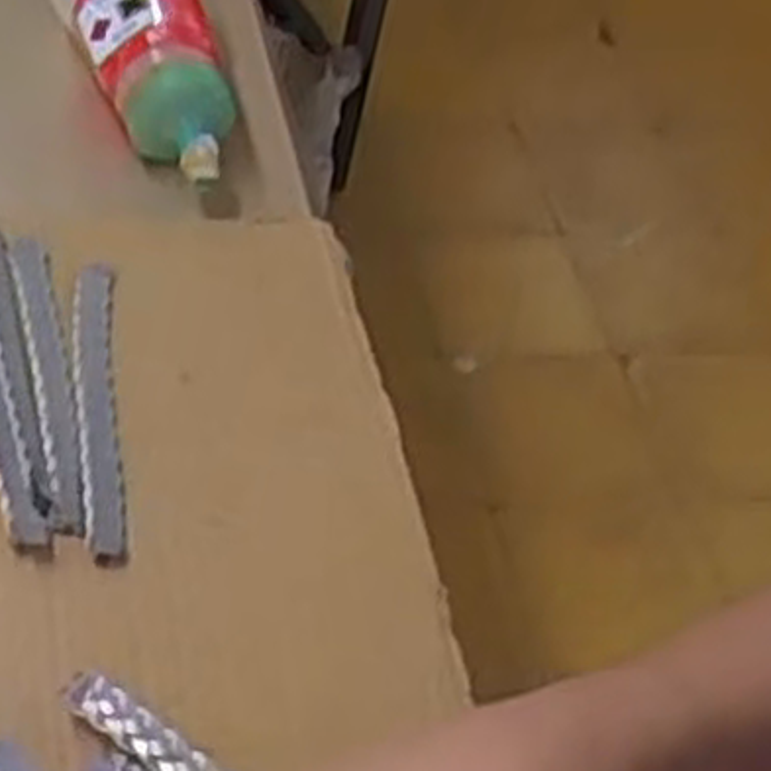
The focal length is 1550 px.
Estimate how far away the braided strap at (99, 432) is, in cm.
54.0
